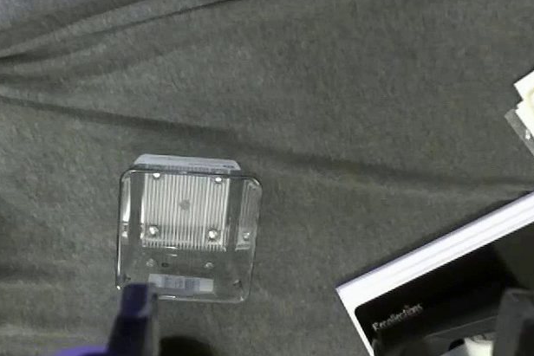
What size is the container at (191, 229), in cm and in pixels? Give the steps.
Real span: about 12.7 cm
Edge pixels: (182, 301), (192, 157)
Span in the image = sqrt((192 - 182)^2 + (301 - 157)^2) = 144 px
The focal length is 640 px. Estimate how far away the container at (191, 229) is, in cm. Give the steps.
Distance = focal length * real span / span in the image = 640 * 12.7 / 144 = 56.4 cm
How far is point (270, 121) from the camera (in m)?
0.509
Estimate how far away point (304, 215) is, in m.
0.543
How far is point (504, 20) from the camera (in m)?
0.489
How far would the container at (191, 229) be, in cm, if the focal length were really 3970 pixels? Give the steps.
Distance = focal length * real span / span in the image = 3970 * 12.7 / 144 = 350.1 cm
